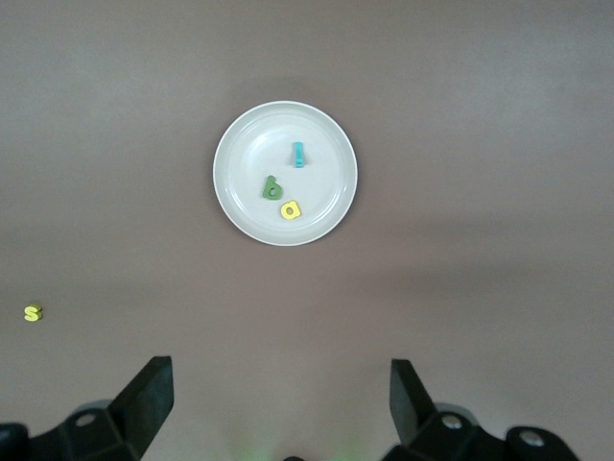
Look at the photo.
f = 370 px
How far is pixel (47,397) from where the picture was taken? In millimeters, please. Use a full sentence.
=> From the viewpoint of this photo, pixel (47,397) is 611 mm away.
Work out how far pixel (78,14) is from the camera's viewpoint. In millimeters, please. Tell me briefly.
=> The picture puts pixel (78,14) at a depth of 477 mm.
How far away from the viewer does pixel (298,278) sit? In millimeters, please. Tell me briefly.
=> Pixel (298,278) has a depth from the camera of 570 mm.
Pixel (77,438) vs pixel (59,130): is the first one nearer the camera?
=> yes
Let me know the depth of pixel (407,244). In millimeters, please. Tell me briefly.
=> Pixel (407,244) lies at roughly 561 mm from the camera.
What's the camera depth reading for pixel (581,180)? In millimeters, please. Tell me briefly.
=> Pixel (581,180) is at a depth of 544 mm.
